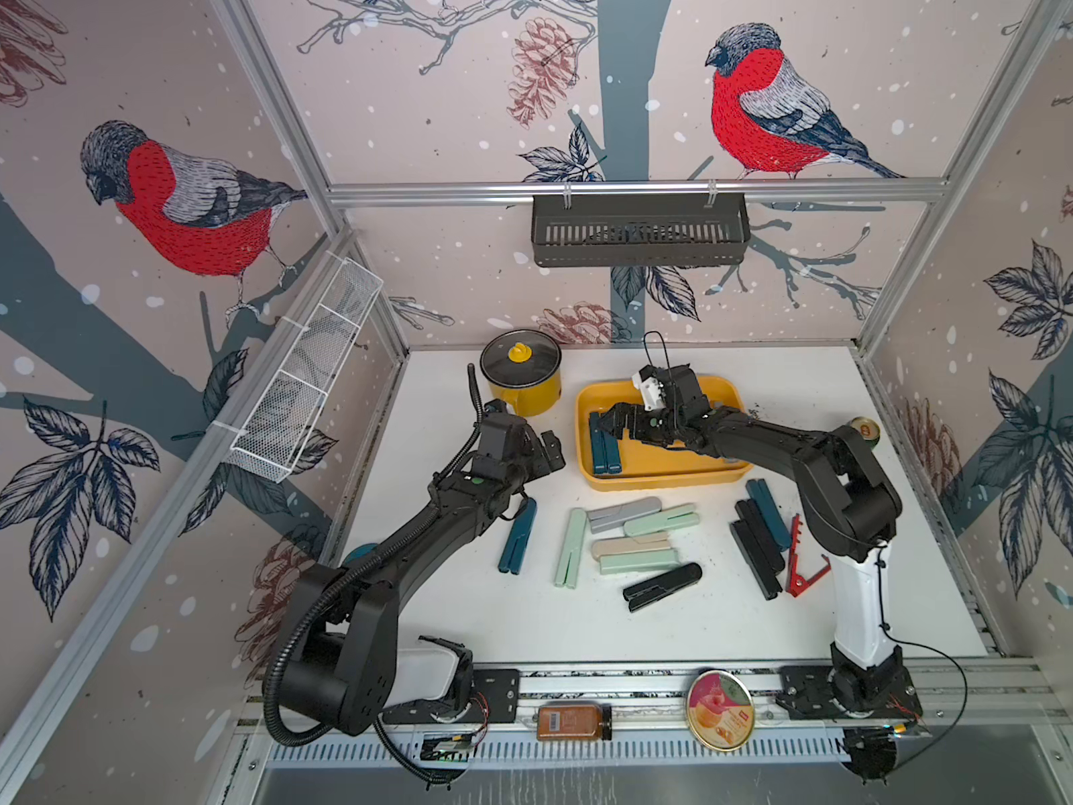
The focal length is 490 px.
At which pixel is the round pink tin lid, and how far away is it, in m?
(719, 705), 0.705 m
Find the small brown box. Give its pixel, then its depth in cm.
(557, 720), 69.1 cm
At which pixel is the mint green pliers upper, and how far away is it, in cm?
(687, 514), 92.3 cm
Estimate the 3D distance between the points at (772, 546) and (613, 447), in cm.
35.2
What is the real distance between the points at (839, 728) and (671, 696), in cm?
24.9
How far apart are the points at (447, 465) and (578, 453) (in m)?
0.317
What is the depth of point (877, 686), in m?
0.644
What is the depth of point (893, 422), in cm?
114.4
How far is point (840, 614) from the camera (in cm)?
63.8
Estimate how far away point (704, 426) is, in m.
0.743
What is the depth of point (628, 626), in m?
0.821
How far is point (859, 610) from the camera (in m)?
0.600
